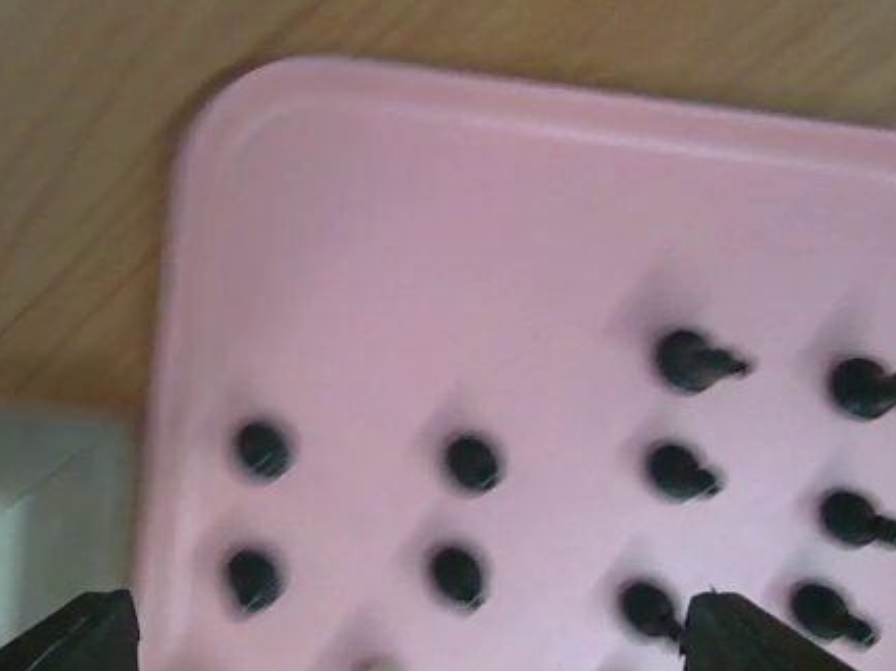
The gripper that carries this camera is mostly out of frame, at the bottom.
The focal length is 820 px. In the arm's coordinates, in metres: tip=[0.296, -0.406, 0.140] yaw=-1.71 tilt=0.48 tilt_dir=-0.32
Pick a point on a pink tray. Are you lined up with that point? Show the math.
Pink tray: pixel (417, 253)
Going straight down, the gripper lands at: (369, 497)
Offset right in the picture ≈ 0.013 m
Offset up in the picture ≈ 0.064 m
Picture right, in the arm's axes = (cos(yaw), sin(yaw)) = (cos(-1.71), sin(-1.71)) = (-0.139, -0.990)
Picture up, in the arm's axes = (-sin(yaw), cos(yaw)) = (0.990, -0.139)
Move = offset right · picture right + offset up · picture up = 0.013 · (-0.139, -0.990) + 0.064 · (0.990, -0.139) = (0.062, -0.022) m
New position = tip + move = (0.296, -0.406) + (0.062, -0.022) = (0.358, -0.428) m
Distance to move = √(0.062² + (-0.022)²) = 0.066 m
Lined up (within 0.02 m)? 0.066 ≥ 0.02, so no
